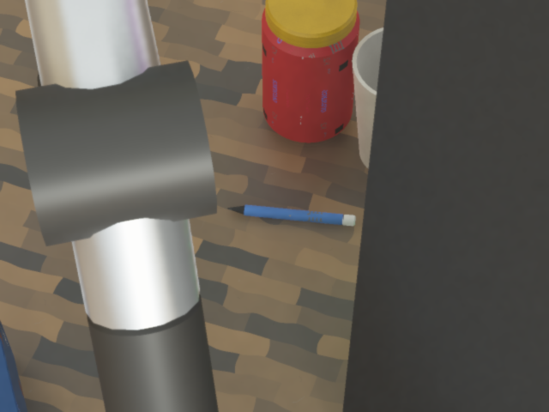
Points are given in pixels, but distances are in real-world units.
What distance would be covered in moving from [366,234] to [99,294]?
0.15 meters

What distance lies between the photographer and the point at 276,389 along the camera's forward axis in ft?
2.81

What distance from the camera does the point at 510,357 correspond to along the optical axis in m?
0.52

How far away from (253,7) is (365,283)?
0.48m

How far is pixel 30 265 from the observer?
91.3 centimetres

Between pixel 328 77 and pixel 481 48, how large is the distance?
488 mm

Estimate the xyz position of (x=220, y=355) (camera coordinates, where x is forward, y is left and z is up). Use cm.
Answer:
(87.0, 3.8, -10.7)

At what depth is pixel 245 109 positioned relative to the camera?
998 millimetres

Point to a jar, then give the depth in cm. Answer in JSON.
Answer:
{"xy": [309, 67], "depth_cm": 89.7}

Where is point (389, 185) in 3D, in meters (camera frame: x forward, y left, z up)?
(0.549, -0.052, 0.009)

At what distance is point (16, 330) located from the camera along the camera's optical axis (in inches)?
34.73

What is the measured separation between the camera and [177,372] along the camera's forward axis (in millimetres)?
524

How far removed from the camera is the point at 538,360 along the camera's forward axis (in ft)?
1.62

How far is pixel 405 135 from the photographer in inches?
20.09

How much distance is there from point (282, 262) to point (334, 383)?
0.350 feet

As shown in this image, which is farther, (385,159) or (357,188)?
(357,188)

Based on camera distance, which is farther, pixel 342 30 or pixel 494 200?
pixel 342 30

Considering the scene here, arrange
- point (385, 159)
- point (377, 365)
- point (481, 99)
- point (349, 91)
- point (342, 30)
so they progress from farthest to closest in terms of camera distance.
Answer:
point (349, 91) → point (342, 30) → point (377, 365) → point (385, 159) → point (481, 99)
